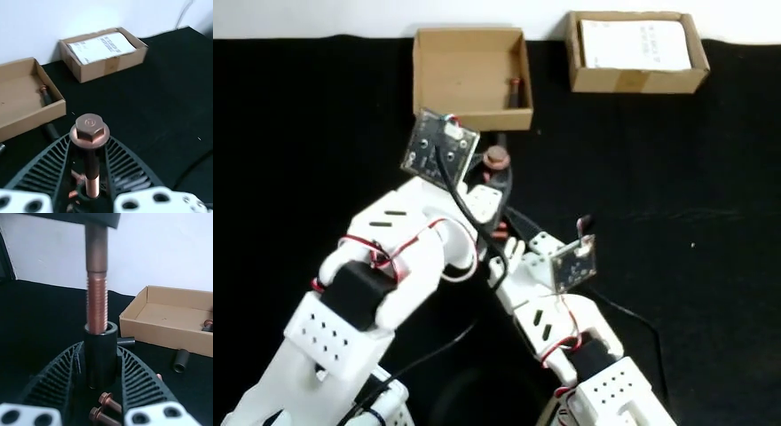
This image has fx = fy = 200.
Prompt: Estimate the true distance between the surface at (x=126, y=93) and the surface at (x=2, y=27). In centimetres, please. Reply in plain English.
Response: 22.9 cm

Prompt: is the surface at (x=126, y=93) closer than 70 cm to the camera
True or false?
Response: True.

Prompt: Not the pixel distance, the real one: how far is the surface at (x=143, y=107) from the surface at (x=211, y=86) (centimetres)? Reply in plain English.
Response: Estimated: 17.9 cm.

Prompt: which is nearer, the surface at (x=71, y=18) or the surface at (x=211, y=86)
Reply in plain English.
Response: The surface at (x=71, y=18) is nearer the lens.

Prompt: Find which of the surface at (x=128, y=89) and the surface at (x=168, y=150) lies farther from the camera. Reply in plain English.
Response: The surface at (x=128, y=89) is further away.

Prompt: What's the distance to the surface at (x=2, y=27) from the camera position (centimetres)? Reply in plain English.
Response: 29.3 cm, roughly.

